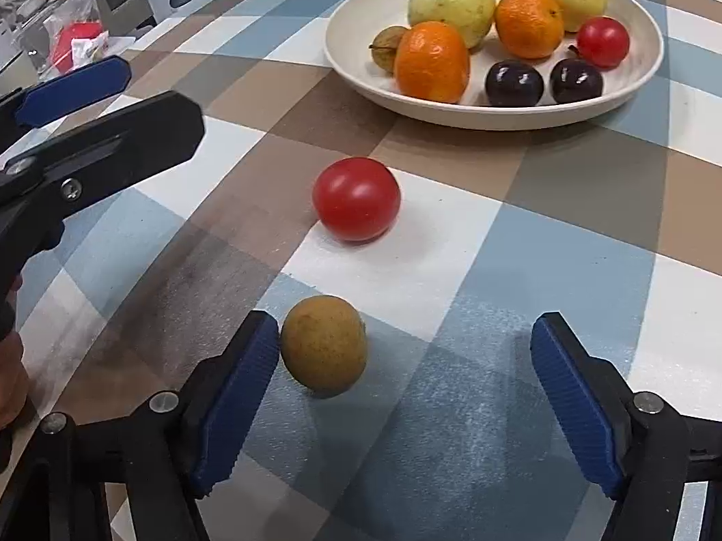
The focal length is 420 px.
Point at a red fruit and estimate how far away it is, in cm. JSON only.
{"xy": [355, 195], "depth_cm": 15.8}
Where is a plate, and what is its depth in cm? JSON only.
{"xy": [378, 7], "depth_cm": 28.6}
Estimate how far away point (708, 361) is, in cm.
11.9
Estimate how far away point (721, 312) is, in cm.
12.9
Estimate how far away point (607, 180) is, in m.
0.18
